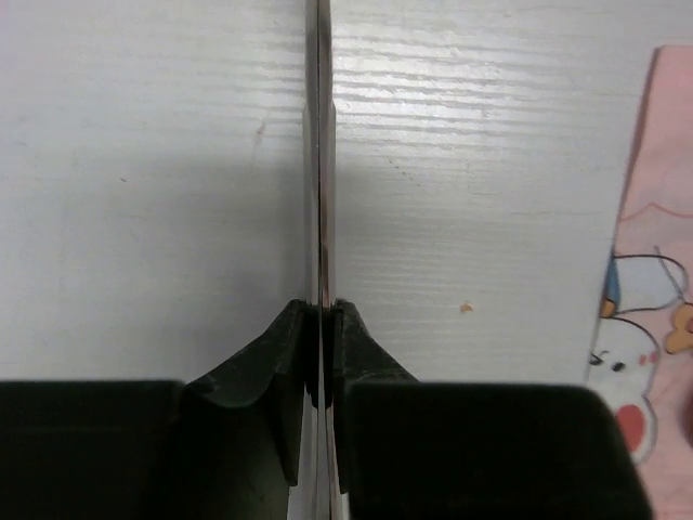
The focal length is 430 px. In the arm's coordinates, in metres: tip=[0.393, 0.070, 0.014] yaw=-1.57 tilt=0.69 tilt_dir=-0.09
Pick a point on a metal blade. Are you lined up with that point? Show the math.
Metal blade: at (316, 163)
Spot straight below the gripper: (323, 311)
Offset right in the image ≈ -0.002 m
Offset up in the image ≈ 0.051 m
Image right, in the arm's axes = (cos(yaw), sin(yaw)) = (cos(-1.57), sin(-1.57)) = (0.001, -1.000)
Image up, in the arm's axes = (-sin(yaw), cos(yaw)) = (1.000, 0.001)
Move = offset right · image right + offset up · image up = -0.002 · (0.001, -1.000) + 0.051 · (1.000, 0.001) = (0.051, 0.002) m
New position = tip + move = (0.393, 0.070) + (0.051, 0.002) = (0.444, 0.072) m
Distance to move = √(0.051² + 0.002²) = 0.051 m
Lined up (within 0.02 m)? 0.051 ≥ 0.02, so no
